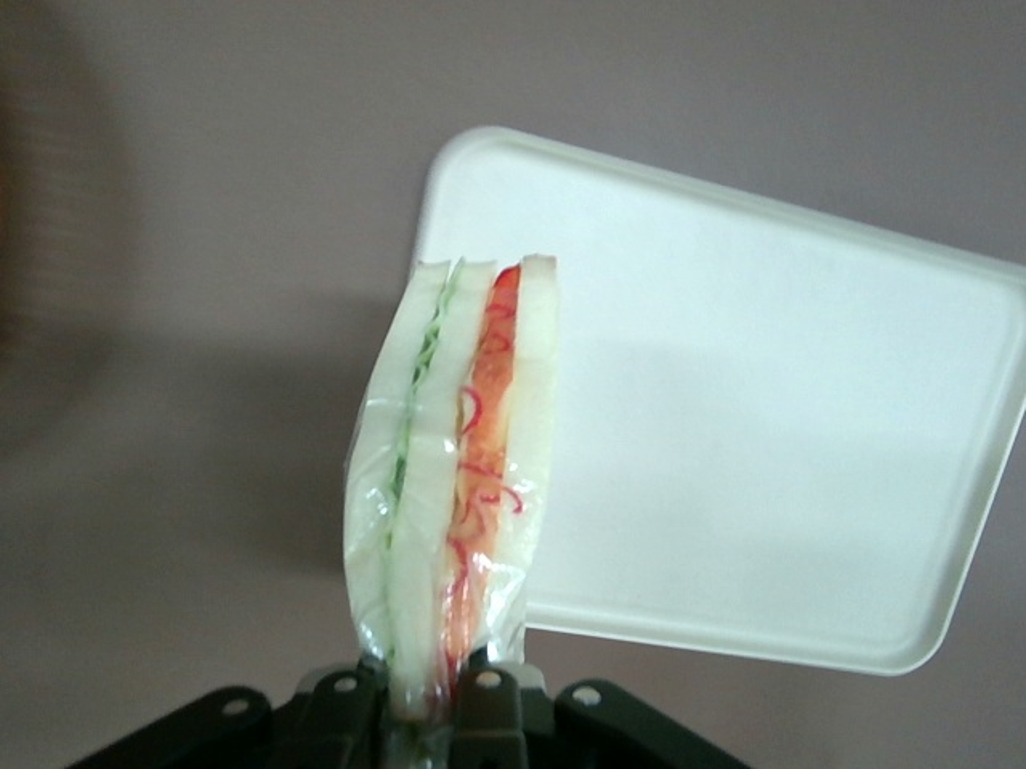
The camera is 0.338 metres above the work surface.
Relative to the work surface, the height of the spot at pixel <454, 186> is 0.000 metres.
